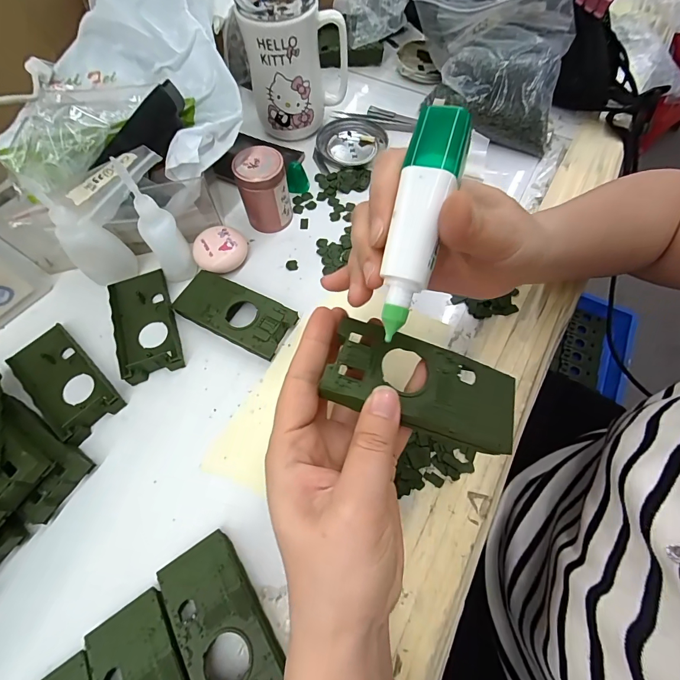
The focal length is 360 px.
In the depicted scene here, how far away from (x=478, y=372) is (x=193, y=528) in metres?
0.215

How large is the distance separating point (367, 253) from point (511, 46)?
375mm

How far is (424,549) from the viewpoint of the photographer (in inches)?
9.63

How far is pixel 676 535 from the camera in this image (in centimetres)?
19.0

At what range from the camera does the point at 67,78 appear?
1.042 ft

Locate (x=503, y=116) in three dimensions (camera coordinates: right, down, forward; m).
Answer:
(0.174, -0.238, 0.384)

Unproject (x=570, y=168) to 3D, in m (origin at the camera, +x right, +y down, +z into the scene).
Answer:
(0.246, -0.184, 0.387)

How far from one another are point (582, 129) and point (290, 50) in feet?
1.117

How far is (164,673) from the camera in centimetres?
20.6

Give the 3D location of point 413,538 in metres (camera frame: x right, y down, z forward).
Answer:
(0.051, 0.137, 0.248)

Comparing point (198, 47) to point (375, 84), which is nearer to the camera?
point (198, 47)

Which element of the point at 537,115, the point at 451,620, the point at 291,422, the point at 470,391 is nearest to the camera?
the point at 291,422

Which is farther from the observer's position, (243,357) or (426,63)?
(426,63)

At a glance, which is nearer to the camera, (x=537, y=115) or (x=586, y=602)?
(x=586, y=602)

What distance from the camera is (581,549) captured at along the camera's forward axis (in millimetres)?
238

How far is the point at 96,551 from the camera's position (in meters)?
0.246

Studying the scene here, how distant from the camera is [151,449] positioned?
27.8 centimetres

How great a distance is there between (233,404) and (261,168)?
202mm

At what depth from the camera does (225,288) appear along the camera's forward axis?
0.317 metres

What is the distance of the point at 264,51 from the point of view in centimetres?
33.6

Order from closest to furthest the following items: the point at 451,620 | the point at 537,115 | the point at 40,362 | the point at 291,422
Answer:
the point at 291,422, the point at 451,620, the point at 40,362, the point at 537,115

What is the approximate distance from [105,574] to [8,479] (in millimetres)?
86

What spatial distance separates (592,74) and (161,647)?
662mm
